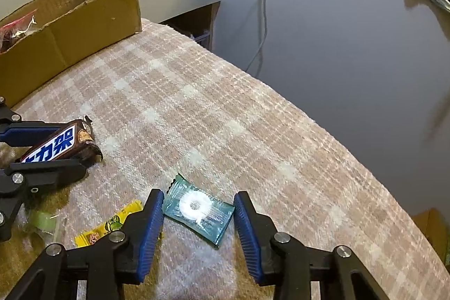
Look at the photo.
Which of these two is further from the camera: the cardboard box @ [93, 12], the small teal snack packet?
=> The cardboard box
Any idea how wide the small teal snack packet is (cm)?
=> 2.2 cm
wondering how long the small teal snack packet is
Use cm.
=> 4.0 cm
